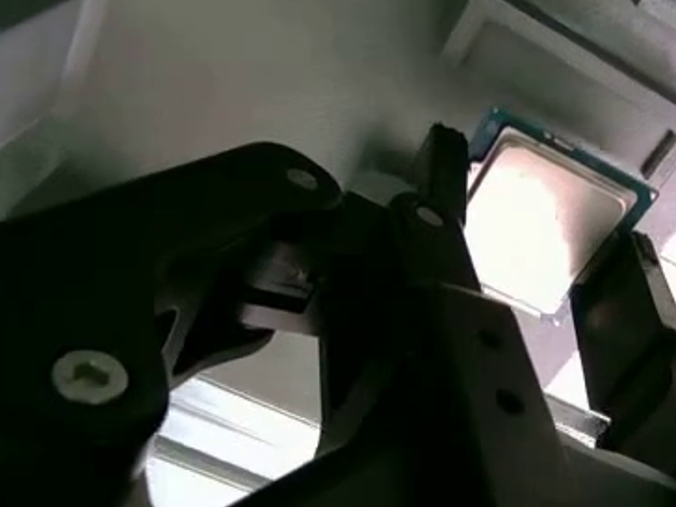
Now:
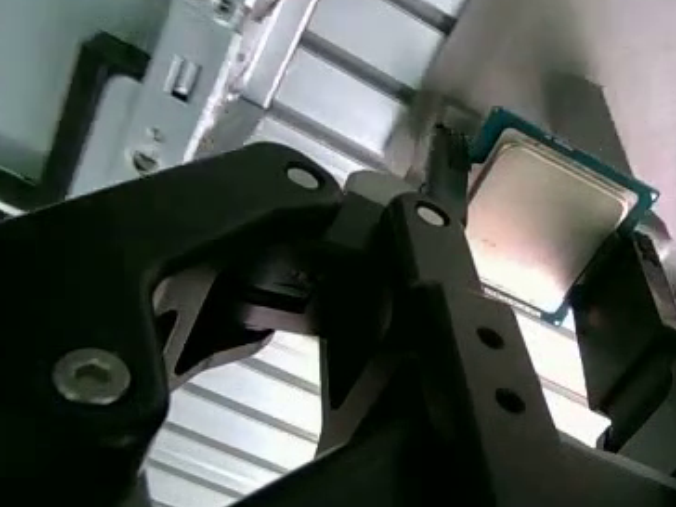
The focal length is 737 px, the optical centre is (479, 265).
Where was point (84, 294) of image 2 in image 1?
on the gripper
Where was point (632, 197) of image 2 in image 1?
moved
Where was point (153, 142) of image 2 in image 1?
out of view
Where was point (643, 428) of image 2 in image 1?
on the gripper
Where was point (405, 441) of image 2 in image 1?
on the gripper
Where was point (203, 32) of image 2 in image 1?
out of view
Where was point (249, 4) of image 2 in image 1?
out of view
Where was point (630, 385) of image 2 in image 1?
on the gripper
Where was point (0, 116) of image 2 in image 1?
out of view
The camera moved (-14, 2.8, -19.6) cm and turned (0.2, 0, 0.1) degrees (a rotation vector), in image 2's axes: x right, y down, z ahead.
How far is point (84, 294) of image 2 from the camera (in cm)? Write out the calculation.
Match in image 1: it moves with the camera, so can't triangulate
Depth ≈ 7.4 cm
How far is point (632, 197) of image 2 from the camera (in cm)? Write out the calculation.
Match in image 1: it moved, so can't triangulate
Depth ≈ 14.3 cm
